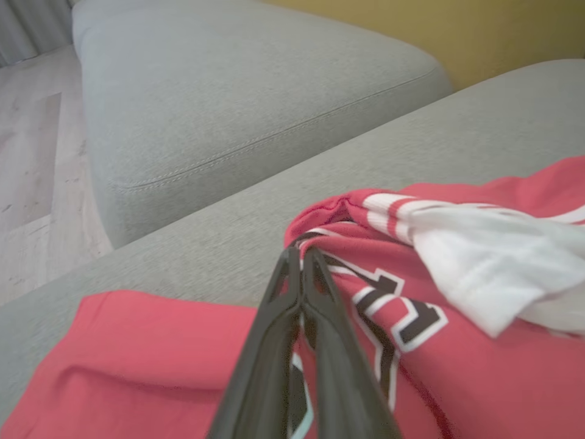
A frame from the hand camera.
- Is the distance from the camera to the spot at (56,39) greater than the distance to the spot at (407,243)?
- yes
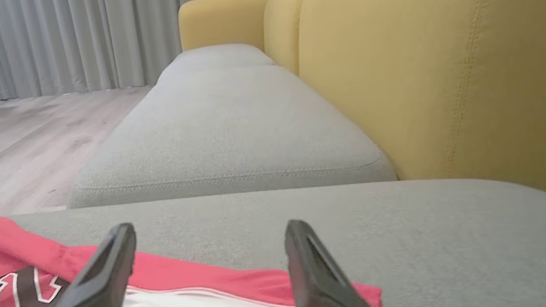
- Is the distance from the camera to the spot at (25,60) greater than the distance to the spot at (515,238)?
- yes
